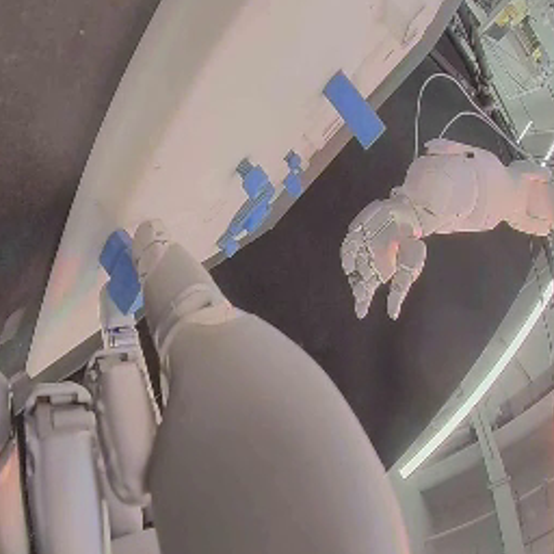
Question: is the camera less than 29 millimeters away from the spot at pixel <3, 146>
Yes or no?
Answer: no

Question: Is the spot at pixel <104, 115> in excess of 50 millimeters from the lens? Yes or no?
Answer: yes

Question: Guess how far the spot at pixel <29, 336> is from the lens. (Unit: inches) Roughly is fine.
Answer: 4 inches

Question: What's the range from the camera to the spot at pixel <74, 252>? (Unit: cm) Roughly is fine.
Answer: 9 centimeters

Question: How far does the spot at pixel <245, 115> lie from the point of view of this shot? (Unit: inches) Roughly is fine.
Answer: 4 inches

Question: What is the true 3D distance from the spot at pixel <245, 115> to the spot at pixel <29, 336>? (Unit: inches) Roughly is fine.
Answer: 5 inches

